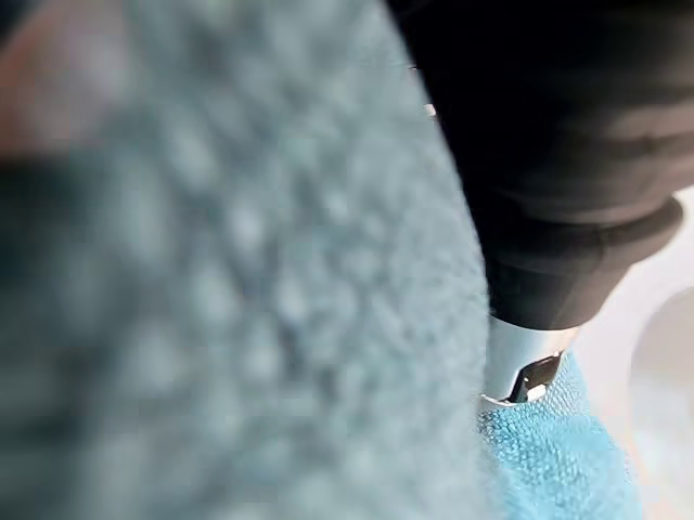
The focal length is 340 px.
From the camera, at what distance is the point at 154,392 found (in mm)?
43

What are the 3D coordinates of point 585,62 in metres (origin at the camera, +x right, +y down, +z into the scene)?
(0.075, -0.070, 0.110)

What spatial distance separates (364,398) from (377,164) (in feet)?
0.232

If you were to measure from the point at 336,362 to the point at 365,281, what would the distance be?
0.024m

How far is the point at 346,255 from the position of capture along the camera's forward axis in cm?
6.7

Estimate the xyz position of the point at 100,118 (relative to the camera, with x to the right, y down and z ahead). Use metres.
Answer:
(-0.049, -0.031, 0.065)

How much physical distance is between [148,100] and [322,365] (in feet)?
0.154

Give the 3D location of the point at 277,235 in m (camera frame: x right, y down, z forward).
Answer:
(-0.013, -0.007, 0.056)

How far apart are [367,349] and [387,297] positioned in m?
0.032

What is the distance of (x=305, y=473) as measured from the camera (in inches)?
3.66

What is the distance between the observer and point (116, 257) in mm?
45

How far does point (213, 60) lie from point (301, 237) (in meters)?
0.029

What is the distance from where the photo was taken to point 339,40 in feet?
0.215

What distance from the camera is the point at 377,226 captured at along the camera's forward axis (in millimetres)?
92

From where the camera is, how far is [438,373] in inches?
3.39

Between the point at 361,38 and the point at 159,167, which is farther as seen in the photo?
the point at 361,38

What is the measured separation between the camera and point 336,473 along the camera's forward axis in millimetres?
99

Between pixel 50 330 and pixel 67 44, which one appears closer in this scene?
pixel 50 330

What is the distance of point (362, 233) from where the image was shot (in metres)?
0.075

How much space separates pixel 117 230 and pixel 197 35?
0.096 feet

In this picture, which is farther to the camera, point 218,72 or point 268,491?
point 268,491
